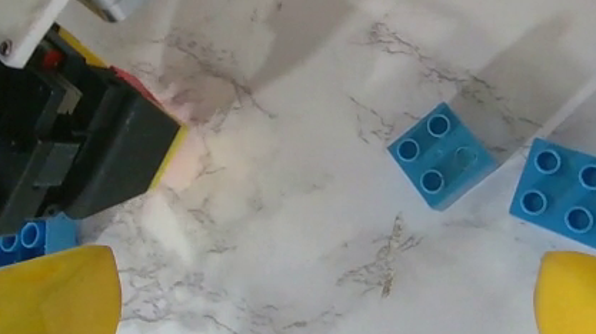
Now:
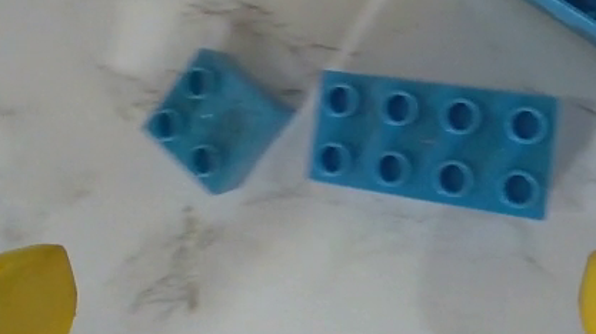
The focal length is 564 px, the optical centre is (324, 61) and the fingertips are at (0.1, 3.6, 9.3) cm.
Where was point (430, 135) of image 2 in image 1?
out of view
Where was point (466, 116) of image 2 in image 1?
out of view
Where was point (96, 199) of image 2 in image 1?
[328, 193]
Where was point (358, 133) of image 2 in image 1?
[555, 188]
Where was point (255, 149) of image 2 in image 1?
[466, 184]
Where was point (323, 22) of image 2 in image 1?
[534, 103]
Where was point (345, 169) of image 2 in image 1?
[542, 212]
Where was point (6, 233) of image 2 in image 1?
[251, 203]
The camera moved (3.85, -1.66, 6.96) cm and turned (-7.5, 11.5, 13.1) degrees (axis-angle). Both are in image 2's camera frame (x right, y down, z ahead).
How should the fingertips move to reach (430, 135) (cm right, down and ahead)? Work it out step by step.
Same point in image 1: out of view, so can't triangulate
Depth ~ 14.8 cm
Right of the camera = (x - centre x) * depth / focal length = (430 - 324) * 14.8 / 564 = 2.8 cm
Down from the camera = (y - centre y) * depth / focal length = (135 - 61) * 14.8 / 564 = 1.9 cm
From the fingertips = (right, down, depth) - fingertips = (2.8, 1.9, 14.8) - (0.1, 3.6, 9.3) = (2.7, -1.7, 5.5) cm
Would closing now pinch that exact spot? no
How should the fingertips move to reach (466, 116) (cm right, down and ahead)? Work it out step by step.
Same point in image 1: out of view, so can't triangulate
Depth ~ 14.5 cm
Right of the camera = (x - centre x) * depth / focal length = (466 - 324) * 14.5 / 564 = 3.7 cm
Down from the camera = (y - centre y) * depth / focal length = (116 - 61) * 14.5 / 564 = 1.4 cm
From the fingertips = (right, down, depth) - fingertips = (3.7, 1.4, 14.5) - (0.1, 3.6, 9.3) = (3.6, -2.2, 5.2) cm
Would closing now pinch that exact spot? no
